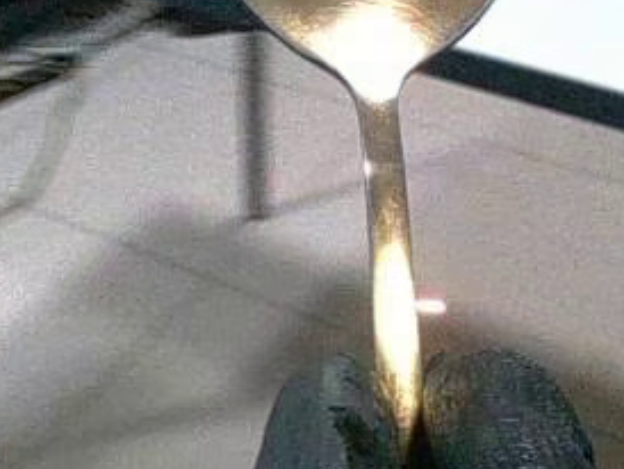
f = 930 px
Estimate the distance from the camera to point column 554, row 420.
Answer: Somewhere near 3 in.
Estimate the distance from the camera to point column 531, row 372.
Answer: Somewhere near 3 in.
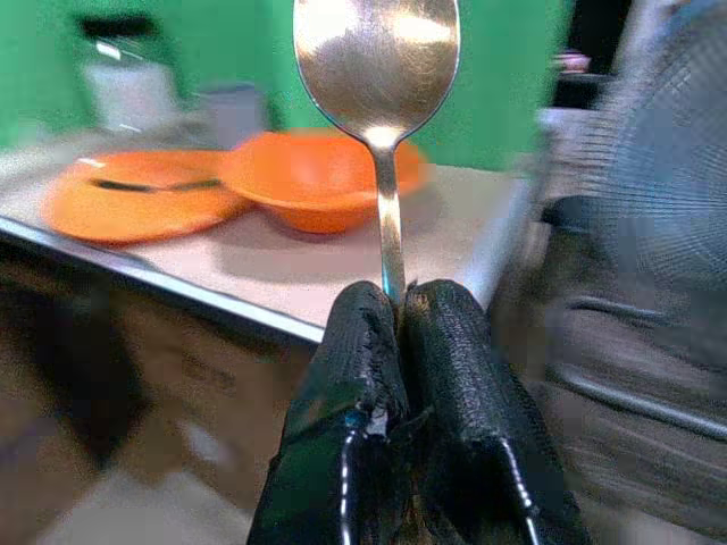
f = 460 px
Estimate the distance from the camera to point column 364, row 133.
Answer: Somewhere near 5 in.
Estimate the distance from the camera to the spoon @ column 379, row 69.
Answer: Somewhere near 5 in.
